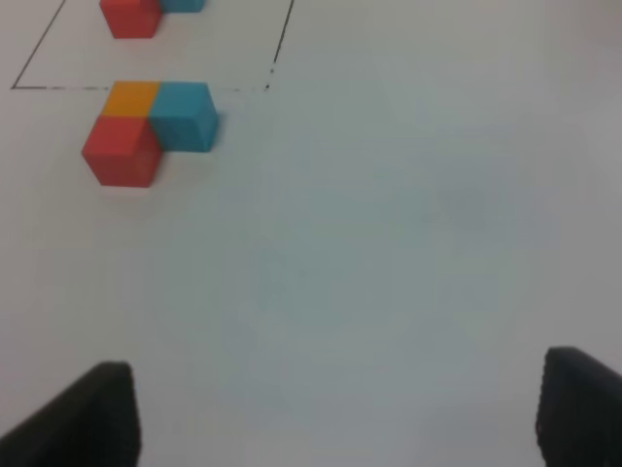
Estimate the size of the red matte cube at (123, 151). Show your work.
Actual size ≈ 6.0 cm
Opposite edges: (83, 150), (161, 153)
Size in the image = sqrt((161 - 83)^2 + (153 - 150)^2) = 78 px
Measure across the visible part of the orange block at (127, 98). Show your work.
Actual size ≈ 3.9 cm
Opposite edges: (108, 98), (154, 99)
Size in the image = sqrt((154 - 108)^2 + (99 - 98)^2) = 46 px
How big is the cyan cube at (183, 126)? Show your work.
Actual size ≈ 5.4 cm
Opposite edges: (183, 83), (183, 151)
Size in the image = 151 - 83 = 68 px
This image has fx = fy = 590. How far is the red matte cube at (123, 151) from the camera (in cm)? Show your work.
Depth = focal length * actual size / size in the image = 590 * 6.0 / 78 = 45.4 cm
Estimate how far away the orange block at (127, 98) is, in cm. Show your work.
Depth = focal length * actual size / size in the image = 590 * 3.9 / 46 = 50.0 cm
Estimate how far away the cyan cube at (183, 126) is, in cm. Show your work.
Depth = focal length * actual size / size in the image = 590 * 5.4 / 68 = 46.9 cm
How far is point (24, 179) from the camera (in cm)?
48.6
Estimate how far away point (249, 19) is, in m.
0.588
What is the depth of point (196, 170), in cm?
47.6
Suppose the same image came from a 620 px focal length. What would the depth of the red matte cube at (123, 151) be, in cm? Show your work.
Depth = focal length * actual size / size in the image = 620 * 6.0 / 78 = 47.7 cm
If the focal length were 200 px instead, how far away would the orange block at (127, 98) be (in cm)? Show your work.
Depth = focal length * actual size / size in the image = 200 * 3.9 / 46 = 17.0 cm
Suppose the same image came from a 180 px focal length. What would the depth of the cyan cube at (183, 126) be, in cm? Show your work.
Depth = focal length * actual size / size in the image = 180 * 5.4 / 68 = 14.3 cm
